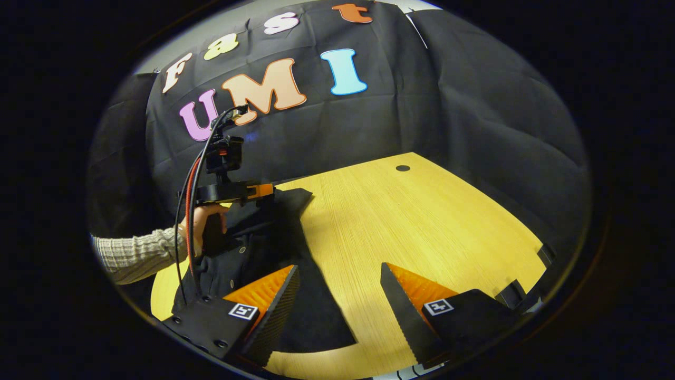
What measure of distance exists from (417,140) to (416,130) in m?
0.059

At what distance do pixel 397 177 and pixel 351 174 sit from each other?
6.73 inches

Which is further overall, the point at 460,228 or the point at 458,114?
the point at 458,114

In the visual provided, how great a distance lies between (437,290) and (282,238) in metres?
0.345

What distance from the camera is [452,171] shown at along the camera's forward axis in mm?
791

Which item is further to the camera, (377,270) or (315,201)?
(315,201)

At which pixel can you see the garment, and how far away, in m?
(274, 237), 0.385 m

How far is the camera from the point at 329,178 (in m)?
0.644

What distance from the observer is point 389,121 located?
676mm

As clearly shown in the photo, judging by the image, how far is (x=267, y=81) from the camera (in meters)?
0.539

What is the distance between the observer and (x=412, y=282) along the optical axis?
0.342 feet

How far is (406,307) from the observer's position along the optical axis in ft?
0.277

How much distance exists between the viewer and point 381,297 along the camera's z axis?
0.746 feet

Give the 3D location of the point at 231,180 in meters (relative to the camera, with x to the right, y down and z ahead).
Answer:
(-0.553, -0.162, 0.816)

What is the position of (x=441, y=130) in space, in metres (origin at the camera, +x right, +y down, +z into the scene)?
(0.557, -0.451, 0.697)

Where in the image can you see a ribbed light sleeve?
(134, 254)

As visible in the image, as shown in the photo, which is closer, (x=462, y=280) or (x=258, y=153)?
(x=462, y=280)

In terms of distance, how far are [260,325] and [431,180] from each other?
1.908ft

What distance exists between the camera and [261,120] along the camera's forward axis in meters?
0.654
